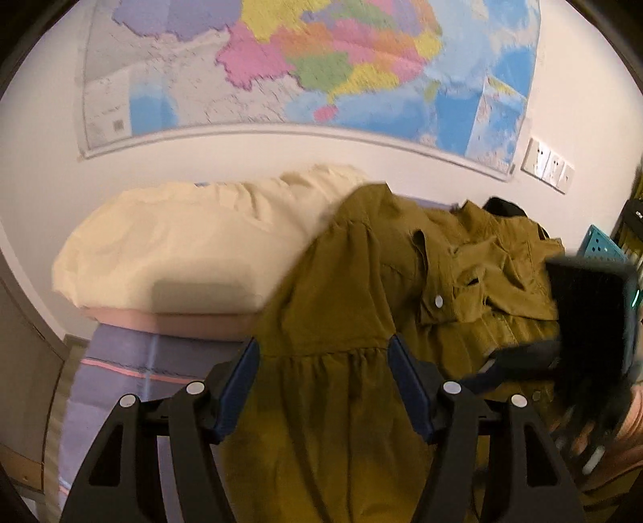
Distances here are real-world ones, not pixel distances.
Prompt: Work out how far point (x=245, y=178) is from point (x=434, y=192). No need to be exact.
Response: approx. 36 centimeters

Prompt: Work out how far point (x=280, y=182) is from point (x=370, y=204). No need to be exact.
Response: approx. 14 centimeters

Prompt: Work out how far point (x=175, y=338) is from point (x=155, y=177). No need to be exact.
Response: approx. 31 centimeters

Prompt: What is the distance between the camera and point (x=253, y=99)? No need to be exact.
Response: approx. 30 centimeters

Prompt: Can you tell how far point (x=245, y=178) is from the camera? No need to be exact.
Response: approx. 39 centimeters

